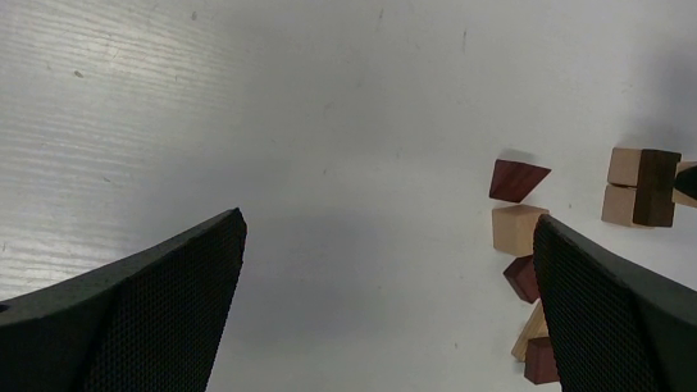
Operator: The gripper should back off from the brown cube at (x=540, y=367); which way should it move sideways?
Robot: left
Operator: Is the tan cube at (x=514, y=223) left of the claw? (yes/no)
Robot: no
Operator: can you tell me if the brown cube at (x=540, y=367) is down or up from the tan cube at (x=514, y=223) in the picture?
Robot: down
